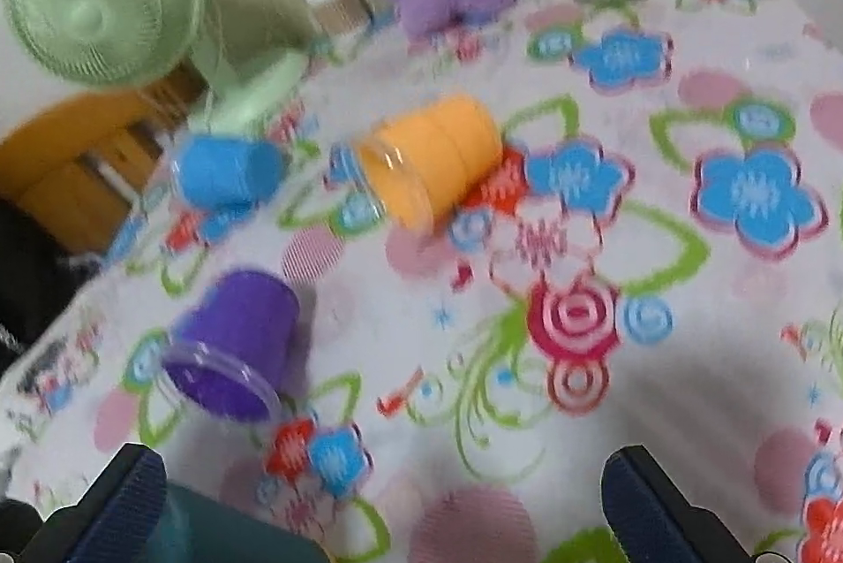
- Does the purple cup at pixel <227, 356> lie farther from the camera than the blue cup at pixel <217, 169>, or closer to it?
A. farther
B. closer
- B
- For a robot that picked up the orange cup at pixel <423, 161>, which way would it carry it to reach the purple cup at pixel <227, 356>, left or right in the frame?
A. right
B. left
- B
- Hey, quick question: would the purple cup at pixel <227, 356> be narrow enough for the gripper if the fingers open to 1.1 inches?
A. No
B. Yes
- A
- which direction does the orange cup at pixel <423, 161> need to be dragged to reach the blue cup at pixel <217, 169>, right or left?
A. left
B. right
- A
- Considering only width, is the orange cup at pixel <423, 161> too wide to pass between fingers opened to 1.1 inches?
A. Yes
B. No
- A
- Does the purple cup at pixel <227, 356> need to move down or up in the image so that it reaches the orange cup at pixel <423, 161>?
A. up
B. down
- A
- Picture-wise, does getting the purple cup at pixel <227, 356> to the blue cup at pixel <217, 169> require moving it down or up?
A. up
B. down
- A
